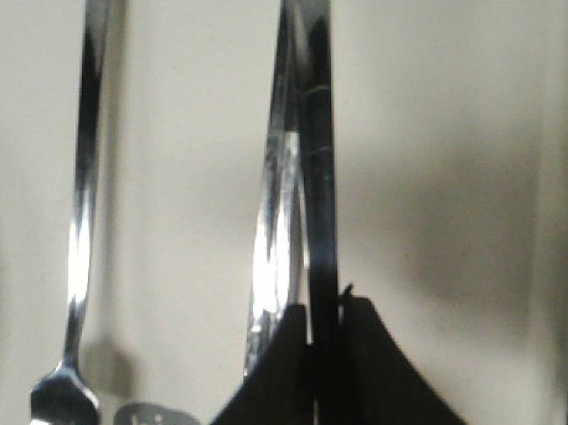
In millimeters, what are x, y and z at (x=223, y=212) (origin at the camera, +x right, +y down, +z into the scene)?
(-17, 0, 175)

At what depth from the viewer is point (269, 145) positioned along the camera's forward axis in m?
0.166

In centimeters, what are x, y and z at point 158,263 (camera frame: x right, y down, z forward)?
(-3.7, 1.5, 18.4)

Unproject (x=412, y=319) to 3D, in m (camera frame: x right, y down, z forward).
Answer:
(0.034, 0.028, 0.162)

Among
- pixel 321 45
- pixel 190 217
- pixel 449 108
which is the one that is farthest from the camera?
pixel 190 217

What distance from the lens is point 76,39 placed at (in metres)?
0.179

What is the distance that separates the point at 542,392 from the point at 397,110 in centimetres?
7.9

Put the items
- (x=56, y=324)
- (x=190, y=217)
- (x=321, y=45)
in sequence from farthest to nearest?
(x=56, y=324)
(x=190, y=217)
(x=321, y=45)

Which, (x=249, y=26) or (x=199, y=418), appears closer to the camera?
(x=249, y=26)

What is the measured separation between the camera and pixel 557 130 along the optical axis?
0.458 feet

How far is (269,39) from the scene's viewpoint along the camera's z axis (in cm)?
16.1

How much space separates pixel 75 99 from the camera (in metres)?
0.183

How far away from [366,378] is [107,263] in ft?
0.402

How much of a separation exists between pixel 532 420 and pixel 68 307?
0.137m

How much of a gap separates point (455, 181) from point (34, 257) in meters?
0.130

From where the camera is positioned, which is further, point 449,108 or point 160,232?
point 160,232

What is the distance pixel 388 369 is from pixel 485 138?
0.080 meters

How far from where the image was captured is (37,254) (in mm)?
195

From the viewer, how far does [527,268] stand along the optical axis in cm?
14.9

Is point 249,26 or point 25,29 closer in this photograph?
point 249,26

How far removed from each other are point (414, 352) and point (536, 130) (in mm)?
66

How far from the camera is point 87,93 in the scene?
0.588 ft

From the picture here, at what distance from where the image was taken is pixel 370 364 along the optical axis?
0.089 m
